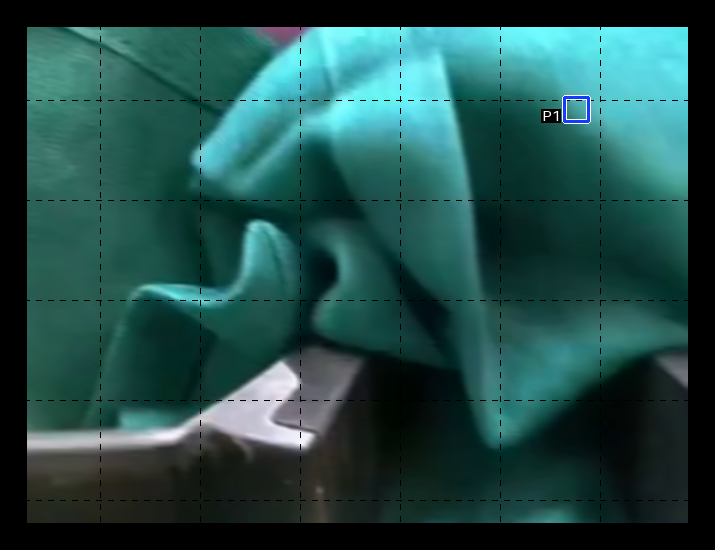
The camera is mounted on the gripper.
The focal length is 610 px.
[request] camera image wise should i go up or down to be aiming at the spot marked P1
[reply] Up
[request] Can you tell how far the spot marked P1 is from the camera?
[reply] Approximately 78 millimetres
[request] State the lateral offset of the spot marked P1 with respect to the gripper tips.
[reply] Right 8 millimetres
